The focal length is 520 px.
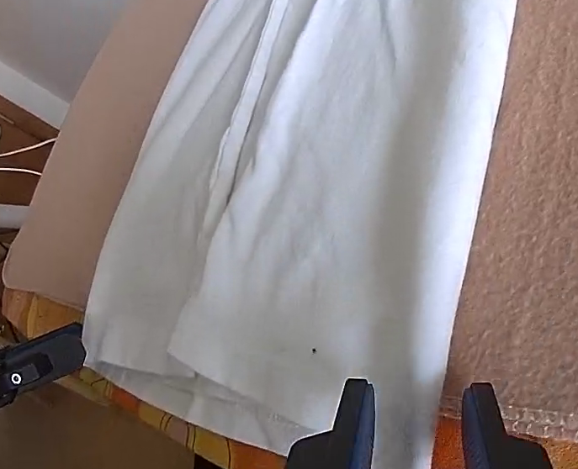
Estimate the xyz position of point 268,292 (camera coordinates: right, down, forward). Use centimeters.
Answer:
(-0.7, 1.9, 17.4)

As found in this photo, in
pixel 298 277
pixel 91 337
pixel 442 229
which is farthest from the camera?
pixel 91 337

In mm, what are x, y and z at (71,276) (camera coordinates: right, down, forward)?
(-150, 25, 330)

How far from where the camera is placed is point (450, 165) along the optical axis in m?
0.146

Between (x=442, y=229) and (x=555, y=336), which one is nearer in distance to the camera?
(x=555, y=336)

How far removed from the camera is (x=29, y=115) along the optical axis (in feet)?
5.337

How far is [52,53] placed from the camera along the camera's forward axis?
138.4cm

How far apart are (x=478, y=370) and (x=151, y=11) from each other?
46.0 centimetres

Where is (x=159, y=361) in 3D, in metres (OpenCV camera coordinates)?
(-0.056, 0.052, 0.209)

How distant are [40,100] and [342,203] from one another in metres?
1.815

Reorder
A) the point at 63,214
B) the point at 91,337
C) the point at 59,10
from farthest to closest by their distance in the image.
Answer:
the point at 59,10 > the point at 63,214 > the point at 91,337

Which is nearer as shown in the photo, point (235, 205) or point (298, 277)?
point (298, 277)

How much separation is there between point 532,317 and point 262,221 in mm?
100

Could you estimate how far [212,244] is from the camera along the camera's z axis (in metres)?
0.198

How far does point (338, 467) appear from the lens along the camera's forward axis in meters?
0.083

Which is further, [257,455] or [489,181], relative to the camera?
[257,455]

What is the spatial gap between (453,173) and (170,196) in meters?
0.144

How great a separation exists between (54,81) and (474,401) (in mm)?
1804

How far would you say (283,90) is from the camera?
203 millimetres

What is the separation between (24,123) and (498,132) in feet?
5.934

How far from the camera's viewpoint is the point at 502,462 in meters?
0.079

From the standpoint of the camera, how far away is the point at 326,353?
14.4 cm

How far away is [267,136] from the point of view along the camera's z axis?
19.9cm
